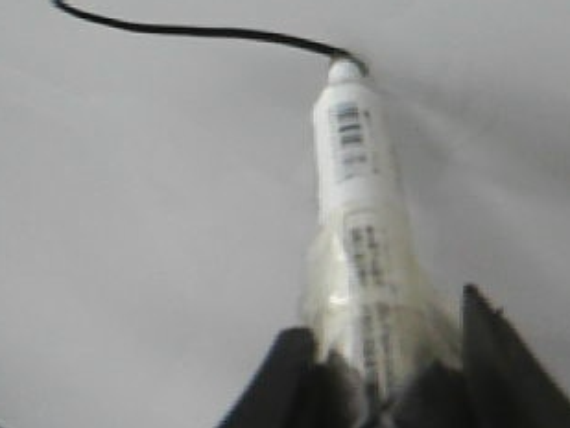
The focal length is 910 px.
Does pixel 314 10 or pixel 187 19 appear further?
pixel 187 19

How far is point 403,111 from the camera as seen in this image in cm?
19.7

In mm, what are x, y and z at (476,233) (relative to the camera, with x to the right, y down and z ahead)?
(44, 5, 207)

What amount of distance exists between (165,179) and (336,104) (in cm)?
11.1

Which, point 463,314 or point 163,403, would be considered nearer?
point 463,314

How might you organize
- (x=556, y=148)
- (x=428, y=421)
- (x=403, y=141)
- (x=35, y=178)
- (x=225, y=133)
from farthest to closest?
(x=35, y=178), (x=225, y=133), (x=403, y=141), (x=556, y=148), (x=428, y=421)

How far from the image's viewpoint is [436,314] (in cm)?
11.7

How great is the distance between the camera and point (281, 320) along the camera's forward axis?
0.273 metres

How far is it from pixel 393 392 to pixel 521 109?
100 mm

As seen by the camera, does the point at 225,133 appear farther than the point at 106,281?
No

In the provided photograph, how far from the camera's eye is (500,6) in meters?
0.167

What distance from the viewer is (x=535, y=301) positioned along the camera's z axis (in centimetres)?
21.0

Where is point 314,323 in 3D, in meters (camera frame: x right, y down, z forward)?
(0.004, 0.014, 0.118)

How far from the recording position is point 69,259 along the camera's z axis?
31.8 cm

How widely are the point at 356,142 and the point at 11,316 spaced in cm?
25.5

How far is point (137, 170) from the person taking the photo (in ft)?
0.869

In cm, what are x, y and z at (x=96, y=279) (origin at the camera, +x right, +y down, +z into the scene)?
(-6.2, 2.1, 31.6)

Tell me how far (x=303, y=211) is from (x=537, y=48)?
86 mm

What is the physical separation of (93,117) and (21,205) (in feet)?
0.216

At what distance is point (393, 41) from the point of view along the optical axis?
0.186 m

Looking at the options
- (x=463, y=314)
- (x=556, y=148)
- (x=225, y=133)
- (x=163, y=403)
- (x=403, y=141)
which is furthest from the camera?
(x=163, y=403)

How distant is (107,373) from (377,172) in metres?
0.237

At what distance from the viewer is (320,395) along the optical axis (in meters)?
0.096
